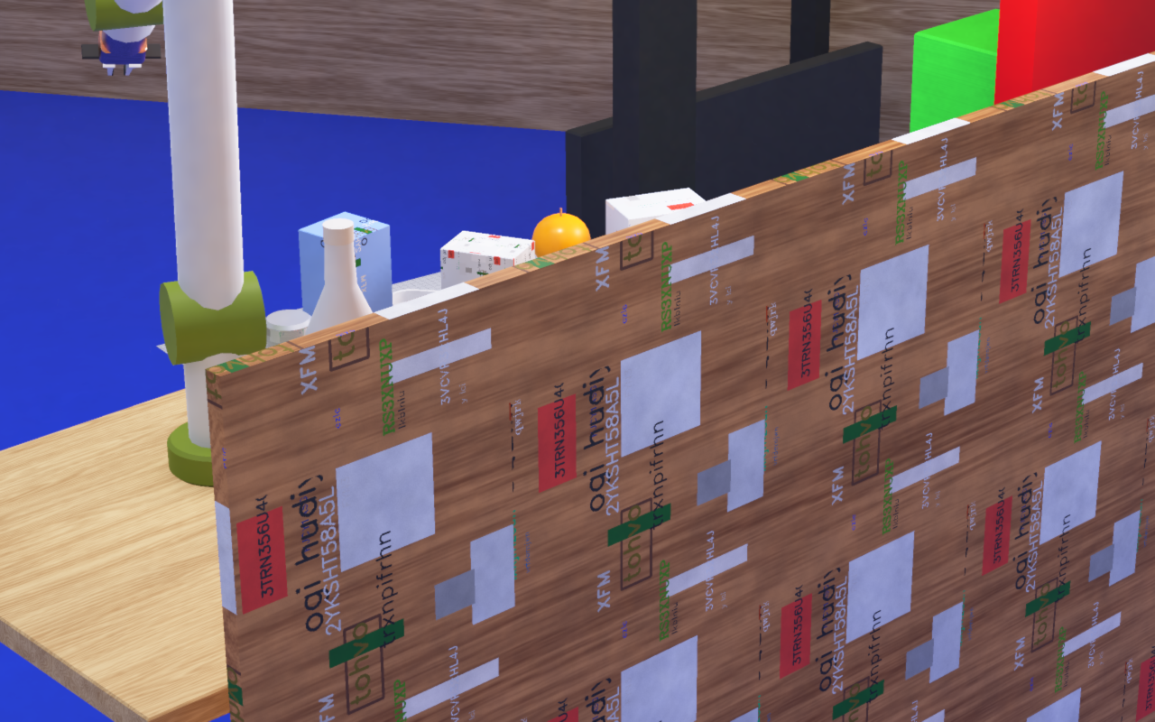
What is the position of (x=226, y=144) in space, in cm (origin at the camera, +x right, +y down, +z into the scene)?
(-34.4, -21.1, 249.5)

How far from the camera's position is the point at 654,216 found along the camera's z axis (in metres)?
3.151

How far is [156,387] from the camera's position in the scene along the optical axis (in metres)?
4.458

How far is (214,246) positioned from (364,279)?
26.1 cm

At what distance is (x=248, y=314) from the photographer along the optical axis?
8.472 ft

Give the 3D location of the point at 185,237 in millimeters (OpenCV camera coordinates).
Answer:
(-390, -123, 2539)

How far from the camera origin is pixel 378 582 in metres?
2.126

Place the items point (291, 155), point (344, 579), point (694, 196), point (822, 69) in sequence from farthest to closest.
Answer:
1. point (291, 155)
2. point (822, 69)
3. point (694, 196)
4. point (344, 579)

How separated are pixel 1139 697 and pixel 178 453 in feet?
3.949

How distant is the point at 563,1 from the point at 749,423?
333.5cm

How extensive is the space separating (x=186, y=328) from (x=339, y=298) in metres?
0.178

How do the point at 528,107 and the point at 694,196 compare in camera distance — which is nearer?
the point at 694,196

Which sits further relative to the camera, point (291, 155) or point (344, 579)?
point (291, 155)

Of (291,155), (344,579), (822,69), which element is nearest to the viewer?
(344,579)

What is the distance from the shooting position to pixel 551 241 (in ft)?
10.330

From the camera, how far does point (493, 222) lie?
5203mm

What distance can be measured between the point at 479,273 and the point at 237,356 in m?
0.314

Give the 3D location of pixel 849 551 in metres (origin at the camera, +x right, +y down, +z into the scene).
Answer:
(0.274, 0.192, 2.567)

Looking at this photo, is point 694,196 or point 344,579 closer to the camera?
point 344,579

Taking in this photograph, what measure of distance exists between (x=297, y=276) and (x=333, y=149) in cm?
76.2

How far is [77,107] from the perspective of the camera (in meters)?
5.923

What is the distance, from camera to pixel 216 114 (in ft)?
8.112

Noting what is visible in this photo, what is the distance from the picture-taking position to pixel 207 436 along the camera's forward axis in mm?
2633
